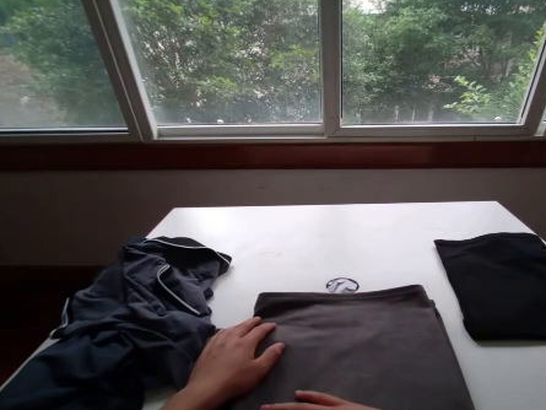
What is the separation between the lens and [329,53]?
4.270 ft

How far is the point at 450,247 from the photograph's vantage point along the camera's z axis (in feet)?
2.477

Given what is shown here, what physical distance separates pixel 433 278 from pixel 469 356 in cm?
22.3

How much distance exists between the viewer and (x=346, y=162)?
153.8cm

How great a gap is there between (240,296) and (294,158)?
97.4 centimetres

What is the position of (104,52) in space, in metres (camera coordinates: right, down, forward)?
(-0.524, -0.635, 1.390)

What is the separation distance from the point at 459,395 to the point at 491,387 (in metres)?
0.049

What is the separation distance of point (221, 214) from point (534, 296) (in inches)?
31.57

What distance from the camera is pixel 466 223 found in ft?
2.864

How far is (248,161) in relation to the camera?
1.556 meters

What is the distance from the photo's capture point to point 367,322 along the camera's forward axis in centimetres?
53.4

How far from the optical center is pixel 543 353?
0.453 metres

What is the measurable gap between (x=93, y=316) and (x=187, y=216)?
20.82 inches

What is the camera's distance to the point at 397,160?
1.535 m

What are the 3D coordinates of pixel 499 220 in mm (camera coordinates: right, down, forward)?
(557, 49, 876)

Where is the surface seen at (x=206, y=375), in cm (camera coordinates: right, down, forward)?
(-7.9, 26.7, 44.0)

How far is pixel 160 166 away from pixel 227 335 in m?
1.286

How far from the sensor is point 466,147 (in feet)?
4.670
